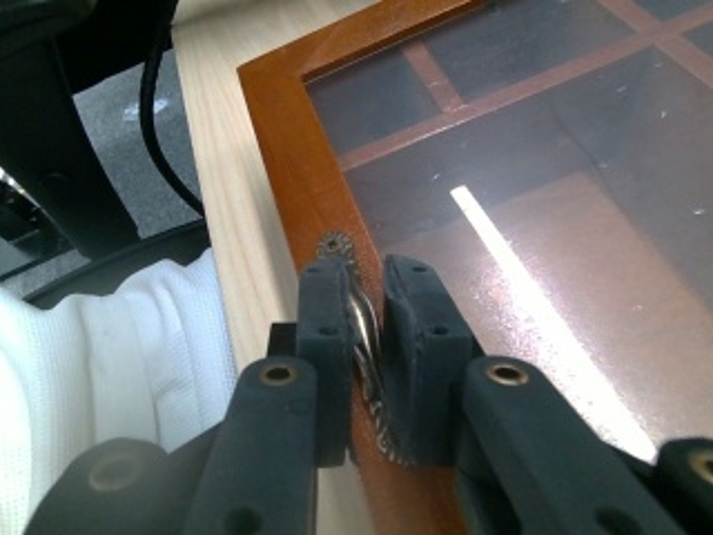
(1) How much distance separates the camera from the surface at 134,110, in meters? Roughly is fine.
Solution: 1.57 m
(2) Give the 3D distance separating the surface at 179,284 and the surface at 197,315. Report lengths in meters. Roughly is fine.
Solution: 0.03 m
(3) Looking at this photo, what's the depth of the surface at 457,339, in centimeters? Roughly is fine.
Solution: 8 cm
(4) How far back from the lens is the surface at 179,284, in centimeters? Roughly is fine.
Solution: 30 cm
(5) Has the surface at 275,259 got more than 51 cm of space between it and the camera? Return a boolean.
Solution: false
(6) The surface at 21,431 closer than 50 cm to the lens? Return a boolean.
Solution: true
